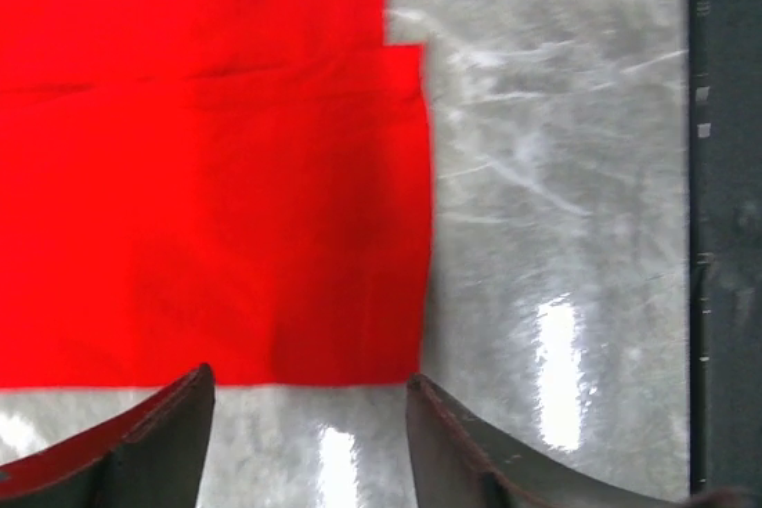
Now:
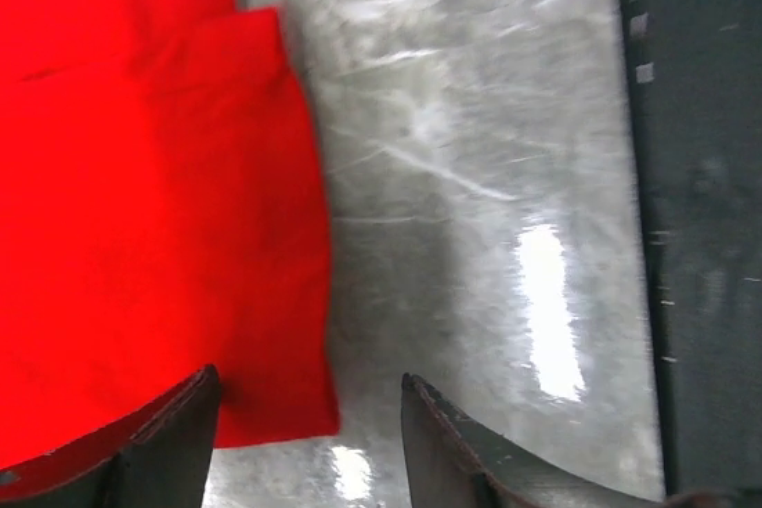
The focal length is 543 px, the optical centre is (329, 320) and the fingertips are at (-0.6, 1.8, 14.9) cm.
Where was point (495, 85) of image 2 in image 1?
[585, 126]
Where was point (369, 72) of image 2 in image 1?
[487, 104]
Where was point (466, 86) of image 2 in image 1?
[562, 124]
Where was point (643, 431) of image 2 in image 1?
[677, 418]
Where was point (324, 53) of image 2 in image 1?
[453, 86]
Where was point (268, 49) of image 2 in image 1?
[409, 76]
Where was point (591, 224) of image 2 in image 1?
[649, 242]
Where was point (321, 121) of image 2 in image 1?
[442, 137]
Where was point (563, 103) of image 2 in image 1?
[636, 145]
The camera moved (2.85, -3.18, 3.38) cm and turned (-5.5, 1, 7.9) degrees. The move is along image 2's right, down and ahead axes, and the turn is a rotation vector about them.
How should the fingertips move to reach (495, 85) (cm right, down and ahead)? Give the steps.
Same point in image 1: (585, 126)
Lens distortion: small
With the camera's turn undone = (585, 126) rotated by (5.5, -1, -7.9) degrees = (551, 32)
Parallax in x = 551 − 495 = 56 px
Pixels from centre = 551 − 329 = 222 px
Depth = (focal length × move right − pixels from centre × move ahead) ÷ parallax = (543 × 2.85 − 222 × 3.38) ÷ 56 = (1547.55 − 750.36) ÷ 56 = 797.19 ÷ 56 = 14.2 cm
Right of the camera = (x − centre x) × depth ÷ focal length = (495 − 329) × 14.2 ÷ 543 = 4.3 cm
Down from the camera = (y − centre y) × depth ÷ focal length = (85 − 320) × 14.2 ÷ 543 = -6.1 cm
From the fingertips = (right, down, depth) − fingertips = (4.3, -6.1, 14.2) − (-0.6, 1.8, 14.9) = (4.9, -7.9, -0.7) cm
If I closed now, would that point be between the fingertips? no
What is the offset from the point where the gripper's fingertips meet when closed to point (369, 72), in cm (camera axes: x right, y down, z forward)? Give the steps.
Same point in image 1: (487, 104)
Lens distortion: small
With the camera's turn undone = (487, 104) rotated by (5.5, -1, -7.9) degrees = (448, 22)
Parallax in x = 448 − 369 = 79 px
Pixels from centre = 448 − 329 = 119 px
Depth = (focal length × move right − pixels from centre × move ahead) ÷ parallax = (543 × 2.85 − 119 × 3.38) ÷ 79 = (1547.55 − 402.22) ÷ 79 = 1145.33 ÷ 79 = 14.5 cm
Right of the camera = (x − centre x) × depth ÷ focal length = (369 − 329) × 14.5 ÷ 543 = 1.1 cm
Down from the camera = (y − centre y) × depth ÷ focal length = (72 − 320) × 14.5 ÷ 543 = -6.6 cm
From the fingertips = (right, down, depth) − fingertips = (1.1, -6.6, 14.5) − (-0.6, 1.8, 14.9) = (1.7, -8.4, -0.4) cm
If I closed now, would that point be between the fingertips? no
